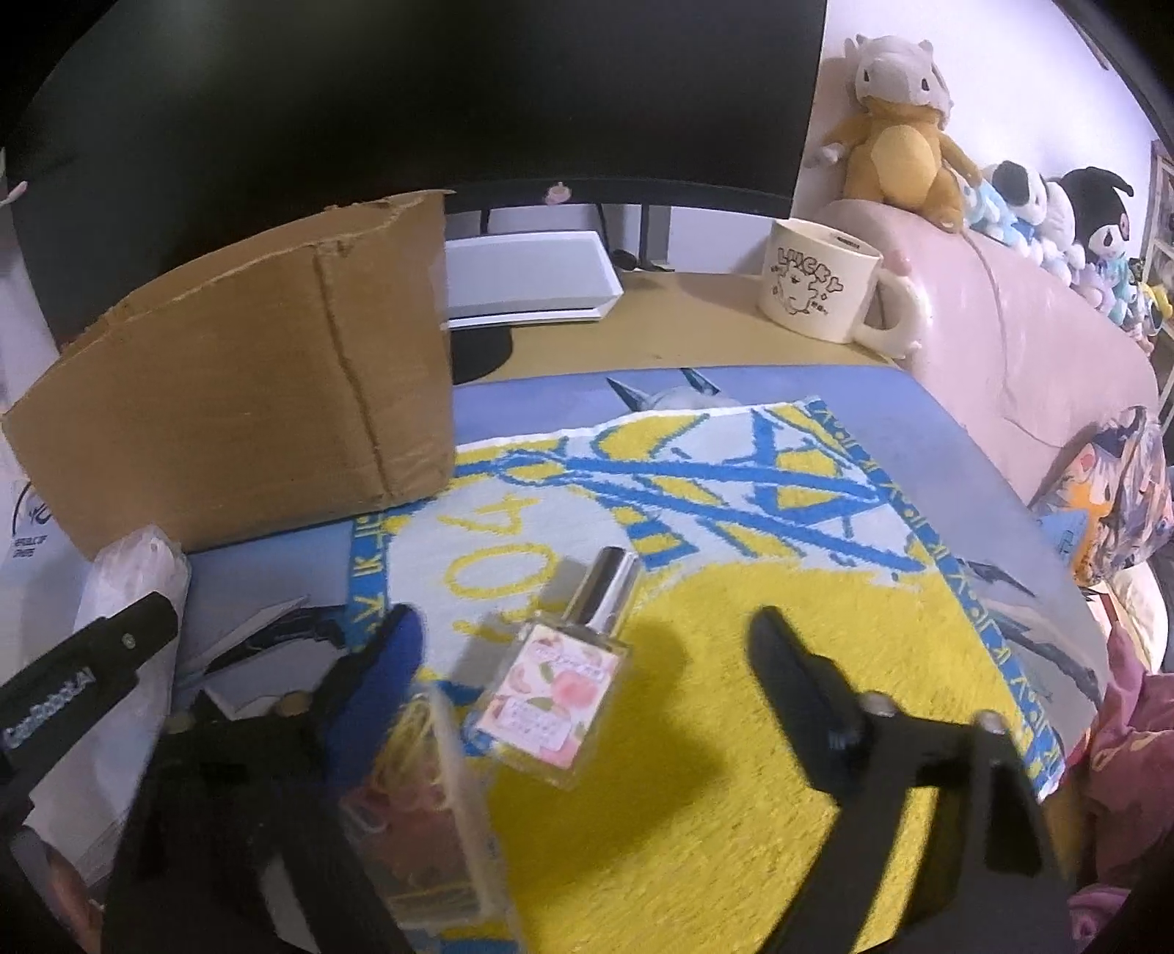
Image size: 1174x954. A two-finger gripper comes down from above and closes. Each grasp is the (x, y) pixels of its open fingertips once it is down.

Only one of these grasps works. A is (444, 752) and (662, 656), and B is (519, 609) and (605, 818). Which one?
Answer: B

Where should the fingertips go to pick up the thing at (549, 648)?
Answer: [[487, 649], [634, 762]]

